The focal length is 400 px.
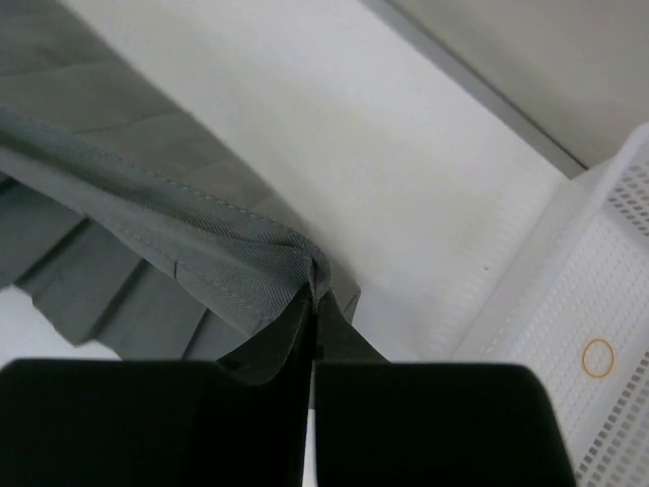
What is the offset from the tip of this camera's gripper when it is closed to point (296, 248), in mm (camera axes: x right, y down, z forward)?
(-9, -16, 8)

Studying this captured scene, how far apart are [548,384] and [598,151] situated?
0.262 m

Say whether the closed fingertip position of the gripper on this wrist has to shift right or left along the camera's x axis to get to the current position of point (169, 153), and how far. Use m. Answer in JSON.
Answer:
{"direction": "left", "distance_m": 0.124}

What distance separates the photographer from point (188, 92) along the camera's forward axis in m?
0.345

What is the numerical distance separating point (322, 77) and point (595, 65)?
0.236 meters

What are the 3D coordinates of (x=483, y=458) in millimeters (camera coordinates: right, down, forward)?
(11, 16, 29)

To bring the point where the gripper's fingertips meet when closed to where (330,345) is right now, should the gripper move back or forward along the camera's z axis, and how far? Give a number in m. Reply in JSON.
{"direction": "back", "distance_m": 0.062}

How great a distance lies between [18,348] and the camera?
31.5cm

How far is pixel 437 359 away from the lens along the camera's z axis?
15.87 inches

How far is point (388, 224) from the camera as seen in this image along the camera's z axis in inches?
15.42

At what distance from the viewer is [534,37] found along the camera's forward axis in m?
0.344

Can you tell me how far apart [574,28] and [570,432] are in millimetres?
408

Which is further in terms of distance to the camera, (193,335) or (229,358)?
(193,335)

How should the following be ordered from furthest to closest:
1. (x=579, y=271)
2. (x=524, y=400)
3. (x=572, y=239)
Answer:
(x=579, y=271) → (x=572, y=239) → (x=524, y=400)

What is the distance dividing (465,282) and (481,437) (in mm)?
404

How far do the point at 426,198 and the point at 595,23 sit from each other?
0.628ft

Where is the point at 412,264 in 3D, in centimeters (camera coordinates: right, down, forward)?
(7.8, 2.4, 39.8)

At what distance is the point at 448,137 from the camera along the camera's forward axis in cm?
40.5

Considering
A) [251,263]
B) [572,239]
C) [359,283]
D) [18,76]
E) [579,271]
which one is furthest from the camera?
[579,271]

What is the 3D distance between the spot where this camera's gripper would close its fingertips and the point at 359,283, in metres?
0.240

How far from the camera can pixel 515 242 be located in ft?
1.398

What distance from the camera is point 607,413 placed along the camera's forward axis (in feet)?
1.483

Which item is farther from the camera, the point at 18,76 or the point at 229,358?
the point at 18,76

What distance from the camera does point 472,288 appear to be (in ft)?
1.358

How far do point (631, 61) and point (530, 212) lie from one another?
0.163 m

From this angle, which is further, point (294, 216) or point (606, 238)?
point (606, 238)

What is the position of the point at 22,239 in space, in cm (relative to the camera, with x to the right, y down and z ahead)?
(-23.9, -0.1, 30.3)
